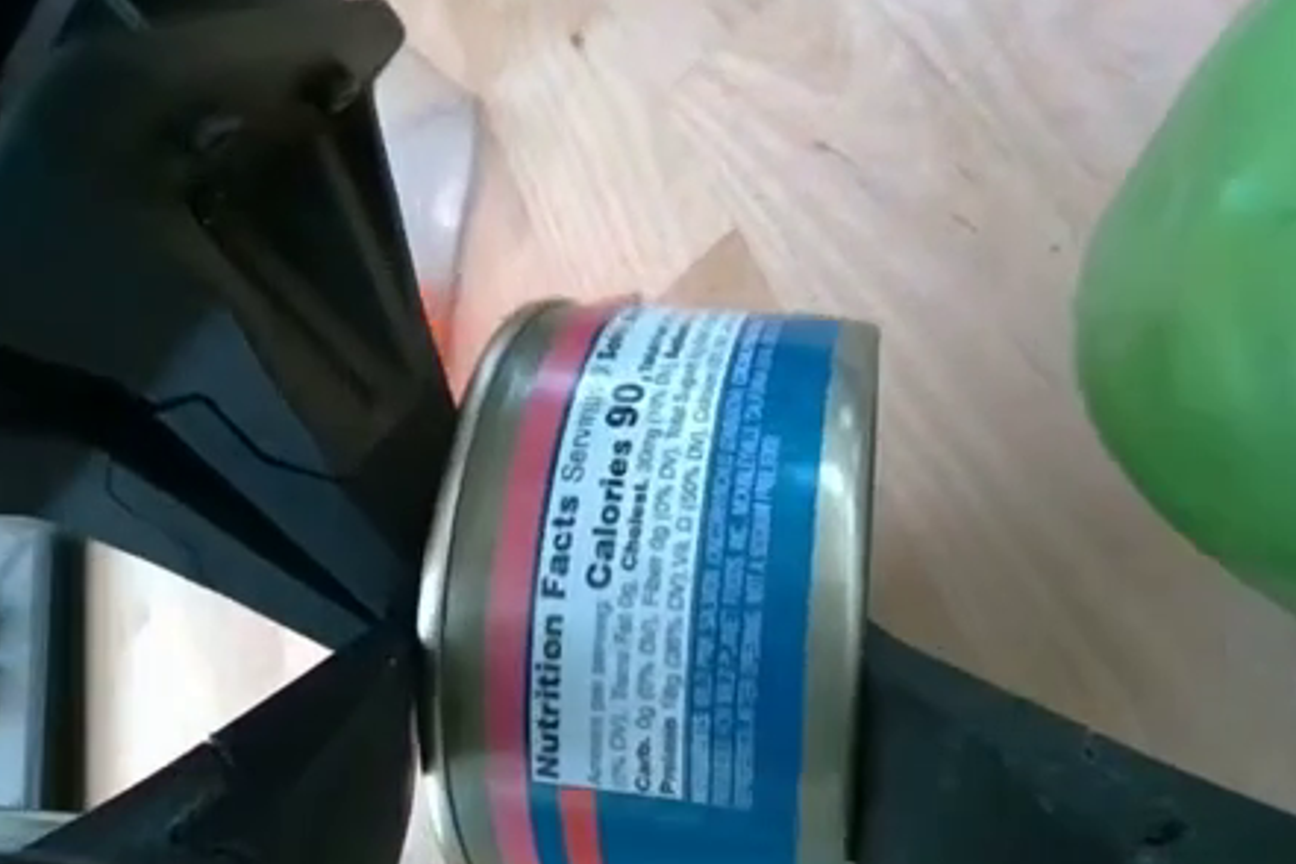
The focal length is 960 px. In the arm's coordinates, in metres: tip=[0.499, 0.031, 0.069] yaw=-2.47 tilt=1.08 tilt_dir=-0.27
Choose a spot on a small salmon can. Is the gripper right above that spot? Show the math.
Small salmon can: at (659, 618)
Where the gripper would land: (911, 727)
Gap right in the picture ~ 0.017 m (measured in the arm's xy plane; from this camera angle, the point appears left of the landing spot)
Gap up in the picture ~ -0.003 m
Picture right, in the arm's axes = (cos(yaw), sin(yaw)) = (cos(-2.47), sin(-2.47)) = (-0.783, -0.622)
Picture up, in the arm's axes = (-sin(yaw), cos(yaw)) = (0.622, -0.783)
Move = gap right * picture right + gap up * picture up = 0.017 * (-0.783, -0.622) + (-0.003) * (0.622, -0.783) = (-0.015, -0.008) m
Goal = tip + move = (0.499, 0.031) + (-0.015, -0.008) = (0.484, 0.023) m
Distance to move = sqrt((-0.015)**2 + (-0.008)**2) = 0.017 m
Lined up (within 0.02 m)? 0.017 < 0.02, so yes
